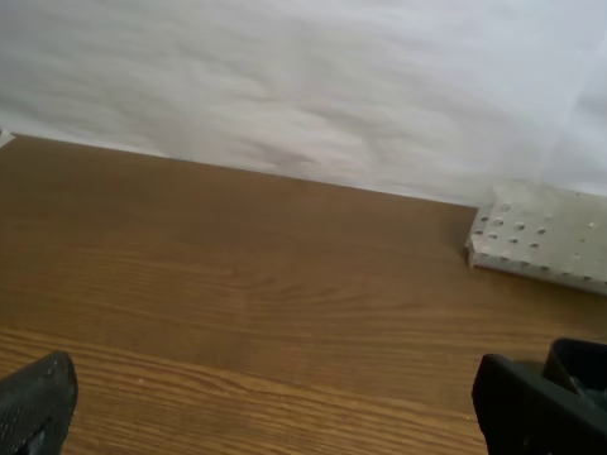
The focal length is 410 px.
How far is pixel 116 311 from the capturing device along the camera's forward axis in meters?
0.337

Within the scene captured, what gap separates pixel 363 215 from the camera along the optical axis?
55.6 centimetres

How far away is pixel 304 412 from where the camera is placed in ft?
0.935

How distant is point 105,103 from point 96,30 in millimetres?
101

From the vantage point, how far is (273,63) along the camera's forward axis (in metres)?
0.561

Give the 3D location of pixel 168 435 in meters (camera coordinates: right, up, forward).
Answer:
(-0.086, -0.133, 0.254)

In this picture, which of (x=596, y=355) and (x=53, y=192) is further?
(x=53, y=192)

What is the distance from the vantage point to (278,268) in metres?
0.424

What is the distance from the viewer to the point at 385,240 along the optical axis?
0.507 meters

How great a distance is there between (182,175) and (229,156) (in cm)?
8.2

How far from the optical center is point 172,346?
0.315 metres

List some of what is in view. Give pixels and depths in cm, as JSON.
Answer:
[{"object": "perforated block", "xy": [572, 240], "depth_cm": 44.9}]

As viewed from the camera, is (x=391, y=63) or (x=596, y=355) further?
(x=391, y=63)

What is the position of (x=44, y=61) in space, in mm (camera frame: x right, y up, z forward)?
(-388, 250, 584)

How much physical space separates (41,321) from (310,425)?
0.227m

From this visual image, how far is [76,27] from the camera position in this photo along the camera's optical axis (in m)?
0.558

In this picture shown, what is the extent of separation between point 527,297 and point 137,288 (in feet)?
1.304
